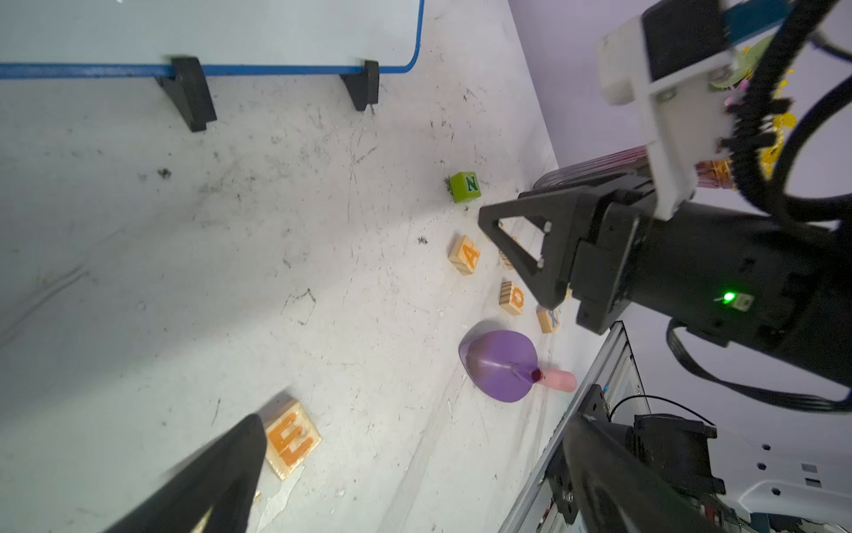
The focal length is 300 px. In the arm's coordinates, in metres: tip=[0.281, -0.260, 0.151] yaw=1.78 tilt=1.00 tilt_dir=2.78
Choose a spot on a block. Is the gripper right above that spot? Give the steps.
Block: at (294, 437)
Where the gripper would land: (289, 401)
Gap right in the picture ≈ 0.004 m
Gap up in the picture ≈ -0.019 m
Picture right, in the arm's axes = (cos(yaw), sin(yaw)) = (cos(1.78), sin(1.78)) = (-0.208, 0.978)
Picture up, in the arm's axes = (-sin(yaw), cos(yaw)) = (-0.978, -0.208)
Move = gap right · picture right + gap up · picture up = 0.004 · (-0.208, 0.978) + (-0.019) · (-0.978, -0.208) = (0.018, 0.008) m
Target = tip + move = (0.281, -0.260) + (0.018, 0.008) = (0.299, -0.252) m
Length of the move = √(0.018² + 0.008²) = 0.01970 m
Lined up (within 0.02 m)? 0.01970 < 0.02, so yes
